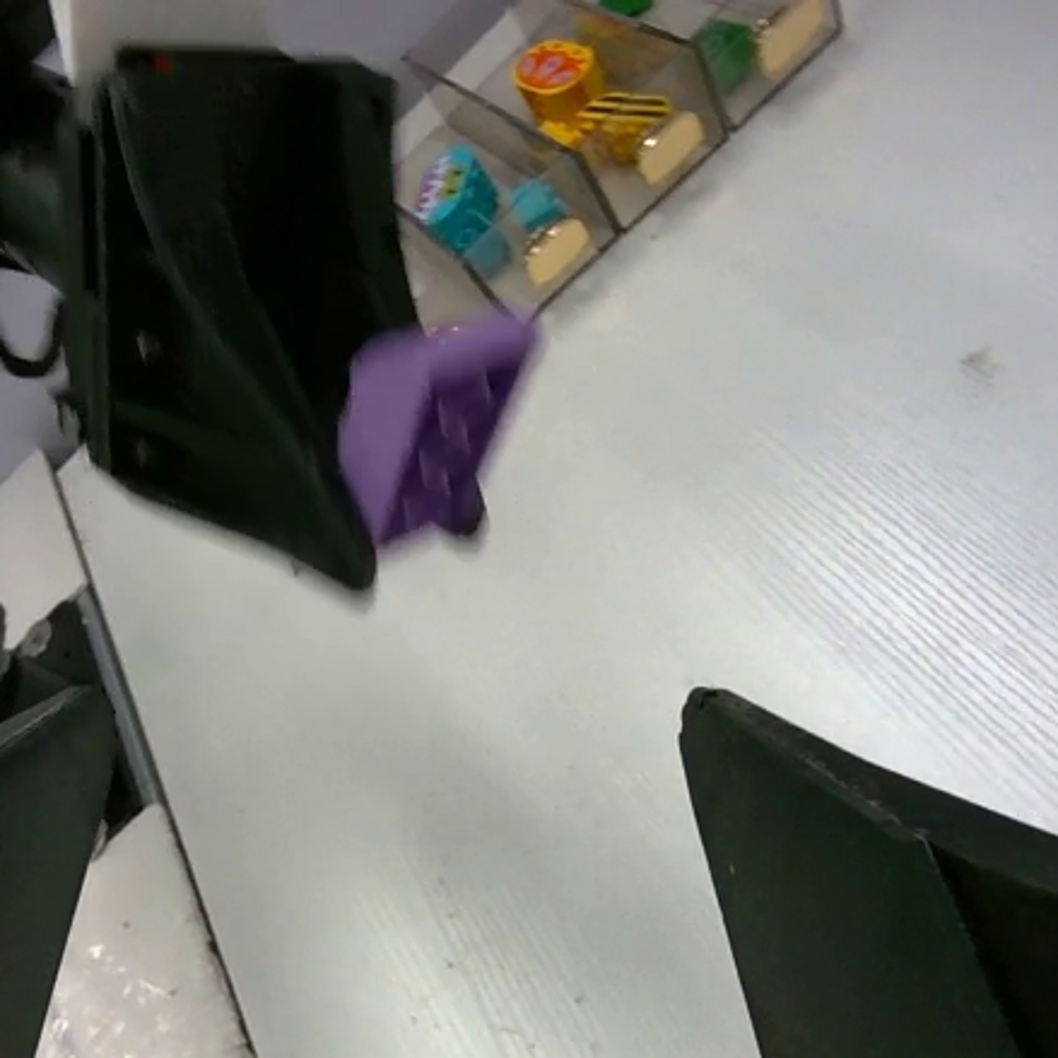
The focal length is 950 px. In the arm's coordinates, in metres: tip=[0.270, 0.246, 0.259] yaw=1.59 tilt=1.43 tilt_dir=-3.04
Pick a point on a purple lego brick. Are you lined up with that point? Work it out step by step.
Purple lego brick: at (430, 396)
Going straight down, the gripper lands at: (782, 957)
Error right in the image ≈ 0.008 m (measured in the arm's xy plane; from this camera angle, the point appears left of the landing spot)
Error up in the image ≈ 0.062 m
Image right, in the arm's axes = (cos(yaw), sin(yaw)) = (cos(1.59), sin(1.59)) = (-0.019, 1.000)
Image up, in the arm's axes = (-sin(yaw), cos(yaw)) = (-1.000, -0.019)
Move = error right · image right + error up · image up = 0.008 · (-0.019, 1.000) + 0.062 · (-1.000, -0.019) = (-0.062, 0.007) m
Goal = tip + move = (0.270, 0.246) + (-0.062, 0.007) = (0.208, 0.253) m
Length of the move = √((-0.062)² + 0.007²) = 0.062 m
Lined up (within 0.02 m)? 0.062 ≥ 0.02, so no
